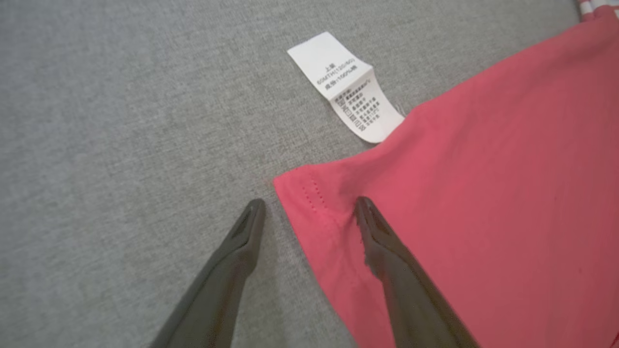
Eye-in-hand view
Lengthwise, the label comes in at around 0.060 m.
